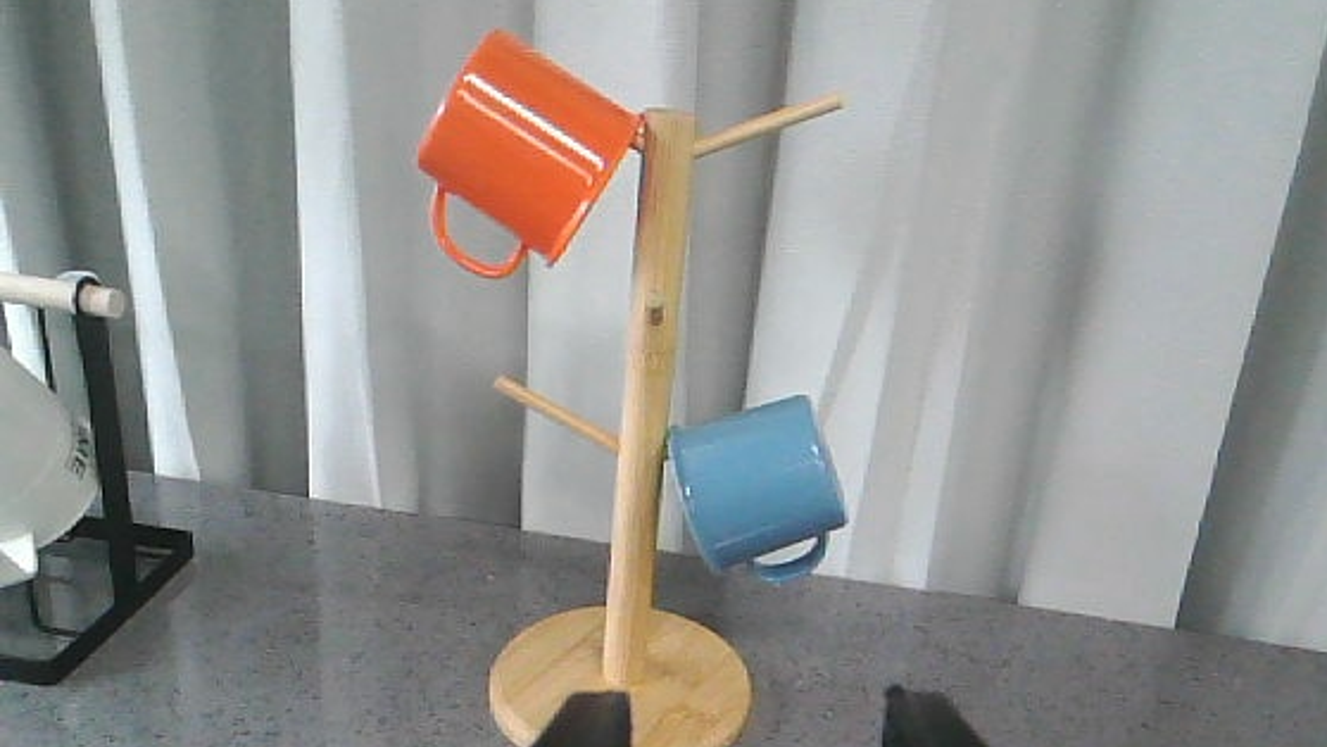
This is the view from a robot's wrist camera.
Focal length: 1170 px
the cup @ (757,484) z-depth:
53 centimetres
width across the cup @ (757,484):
7 centimetres
